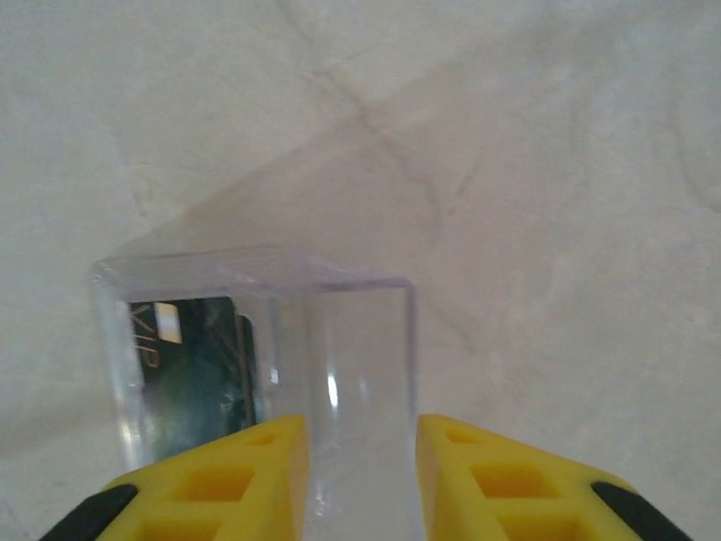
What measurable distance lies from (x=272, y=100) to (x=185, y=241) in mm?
54

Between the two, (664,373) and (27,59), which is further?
(664,373)

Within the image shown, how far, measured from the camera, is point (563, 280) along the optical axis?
0.192 meters

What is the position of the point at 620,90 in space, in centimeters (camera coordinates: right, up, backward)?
(11.0, 7.5, -18.1)

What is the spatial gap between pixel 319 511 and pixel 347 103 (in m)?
0.158

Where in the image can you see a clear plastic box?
[339,293]

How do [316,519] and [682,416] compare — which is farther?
[682,416]

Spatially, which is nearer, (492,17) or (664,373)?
(492,17)

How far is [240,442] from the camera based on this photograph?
0.077 metres

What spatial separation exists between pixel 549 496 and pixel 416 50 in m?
0.143

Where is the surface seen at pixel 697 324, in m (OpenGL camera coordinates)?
(0.172, -0.026, -0.220)

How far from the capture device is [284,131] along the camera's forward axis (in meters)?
0.147

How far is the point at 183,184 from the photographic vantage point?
5.58 inches

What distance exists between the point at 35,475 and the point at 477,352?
0.166 m

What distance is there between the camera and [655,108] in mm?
188

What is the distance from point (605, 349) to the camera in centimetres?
20.6

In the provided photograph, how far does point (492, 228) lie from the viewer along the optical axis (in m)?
0.177

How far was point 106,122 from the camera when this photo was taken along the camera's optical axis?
0.133 m
